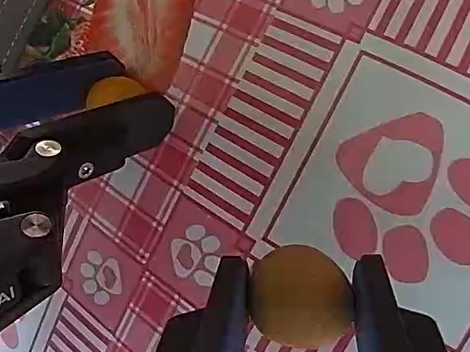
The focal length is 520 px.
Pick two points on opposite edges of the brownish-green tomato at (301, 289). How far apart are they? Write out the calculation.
Real size ≈ 2.4 cm
Opposite edges: (301, 244), (301, 349)
Size in pixels = 349 - 244 = 105 px
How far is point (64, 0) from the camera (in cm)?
19.3
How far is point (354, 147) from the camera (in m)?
0.143
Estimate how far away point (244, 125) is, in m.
0.156
